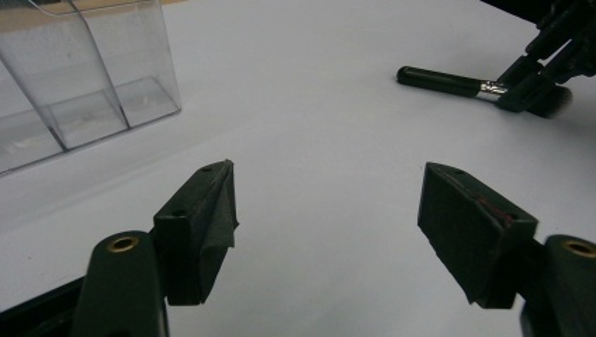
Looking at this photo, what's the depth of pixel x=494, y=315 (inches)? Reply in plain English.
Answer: Pixel x=494, y=315 appears at a camera distance of 7 inches.
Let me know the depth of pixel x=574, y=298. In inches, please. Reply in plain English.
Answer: Measured from the camera, pixel x=574, y=298 is 2 inches away.
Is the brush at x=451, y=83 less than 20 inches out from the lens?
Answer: Yes
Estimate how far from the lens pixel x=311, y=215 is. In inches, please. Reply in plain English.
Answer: Measured from the camera, pixel x=311, y=215 is 8 inches away.
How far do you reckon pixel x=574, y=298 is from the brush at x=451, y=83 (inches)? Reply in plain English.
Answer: Taking depth into account, pixel x=574, y=298 and the brush at x=451, y=83 are 11 inches apart.
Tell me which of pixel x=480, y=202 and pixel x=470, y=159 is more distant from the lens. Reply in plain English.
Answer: Ranking pixel x=480, y=202 and pixel x=470, y=159 by depth, the farther comes out as pixel x=470, y=159.
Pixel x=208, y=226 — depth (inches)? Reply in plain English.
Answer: The depth at pixel x=208, y=226 is 3 inches.
